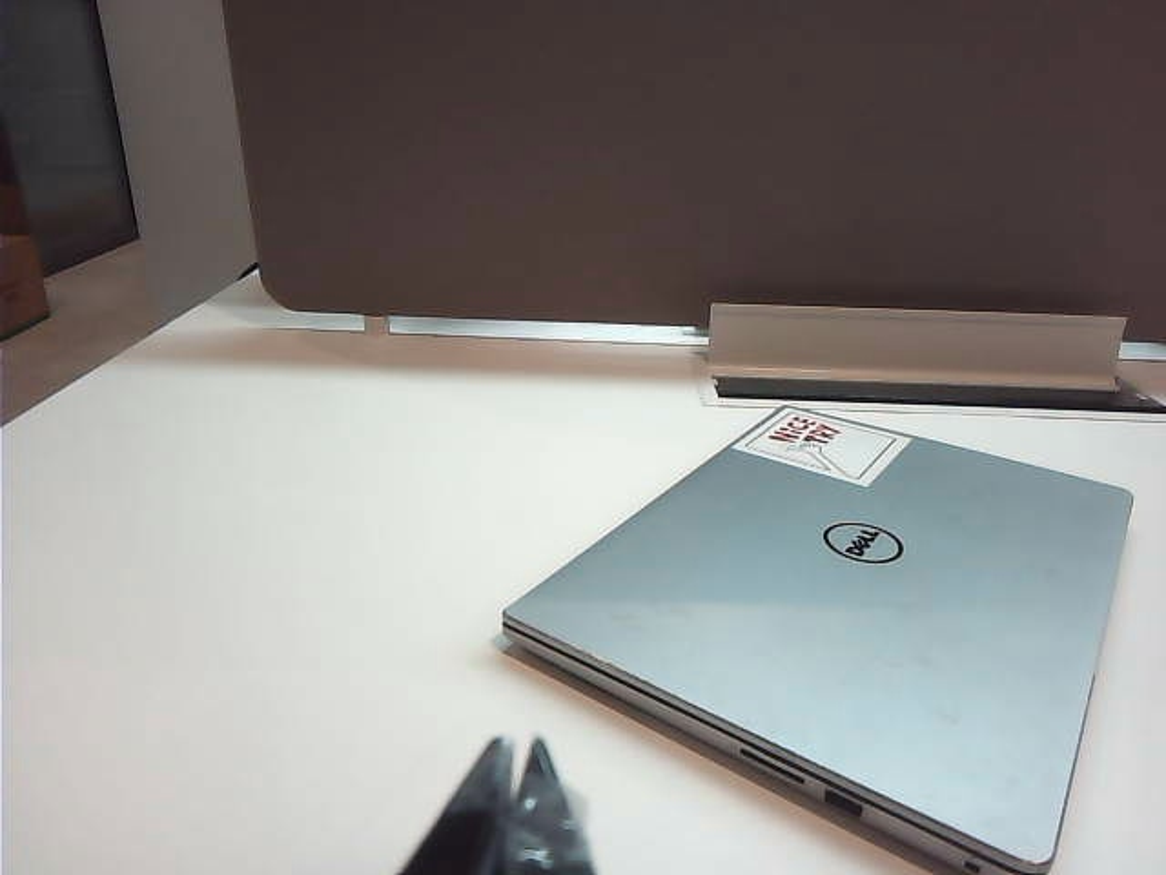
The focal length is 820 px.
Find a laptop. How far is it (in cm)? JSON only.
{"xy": [860, 606], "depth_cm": 39.1}
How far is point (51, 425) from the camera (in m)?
0.60
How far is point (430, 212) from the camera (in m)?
0.76
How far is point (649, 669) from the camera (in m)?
0.34
